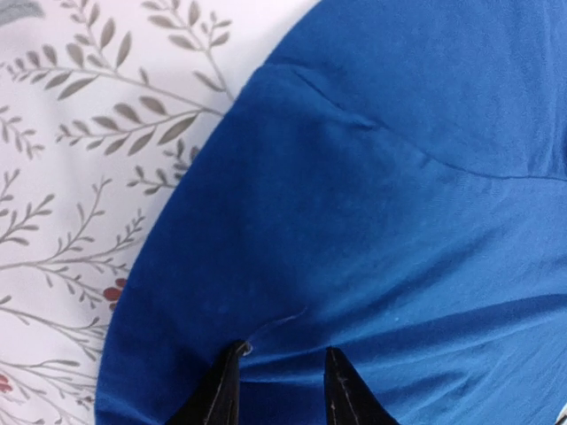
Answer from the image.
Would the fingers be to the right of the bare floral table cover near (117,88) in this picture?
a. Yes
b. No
a
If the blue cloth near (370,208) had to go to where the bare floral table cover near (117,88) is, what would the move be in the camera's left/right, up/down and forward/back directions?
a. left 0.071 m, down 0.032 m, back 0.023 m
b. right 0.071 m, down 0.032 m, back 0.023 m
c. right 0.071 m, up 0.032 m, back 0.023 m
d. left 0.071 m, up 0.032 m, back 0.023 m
d
